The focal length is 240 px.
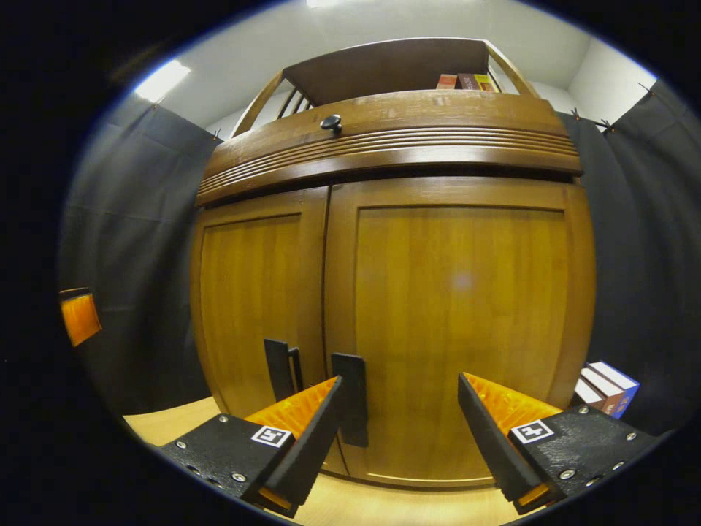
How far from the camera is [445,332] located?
7.58 inches

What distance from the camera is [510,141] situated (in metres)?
0.17

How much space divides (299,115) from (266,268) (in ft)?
0.86

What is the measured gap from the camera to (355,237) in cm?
23.4

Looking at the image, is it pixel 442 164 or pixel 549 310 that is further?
pixel 442 164

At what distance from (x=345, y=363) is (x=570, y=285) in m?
0.23

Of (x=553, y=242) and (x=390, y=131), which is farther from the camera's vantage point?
(x=390, y=131)

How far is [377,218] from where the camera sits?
0.23 metres

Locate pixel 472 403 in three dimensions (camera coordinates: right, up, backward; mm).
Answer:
(62, -88, -93)

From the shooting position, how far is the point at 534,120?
15.8 cm

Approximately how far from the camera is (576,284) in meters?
0.14

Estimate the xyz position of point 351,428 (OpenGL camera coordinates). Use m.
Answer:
(-0.010, -0.207, -0.199)

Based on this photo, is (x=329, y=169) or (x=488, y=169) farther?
(x=329, y=169)

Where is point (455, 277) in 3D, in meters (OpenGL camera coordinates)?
(0.093, -0.014, -0.193)

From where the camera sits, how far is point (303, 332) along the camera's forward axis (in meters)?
0.25

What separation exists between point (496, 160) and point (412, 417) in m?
0.32

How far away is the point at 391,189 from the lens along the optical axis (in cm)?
22.1

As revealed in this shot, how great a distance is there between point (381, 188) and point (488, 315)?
0.17 metres

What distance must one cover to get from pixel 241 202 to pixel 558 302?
408mm

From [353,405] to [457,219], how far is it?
232mm

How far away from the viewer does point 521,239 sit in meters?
0.17
